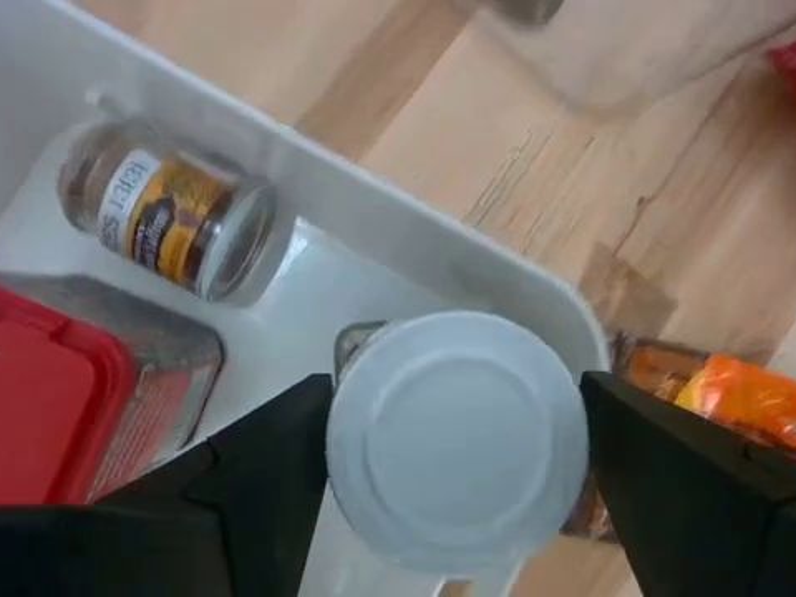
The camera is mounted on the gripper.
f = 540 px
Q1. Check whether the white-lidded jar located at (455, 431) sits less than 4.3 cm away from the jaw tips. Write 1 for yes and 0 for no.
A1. 1

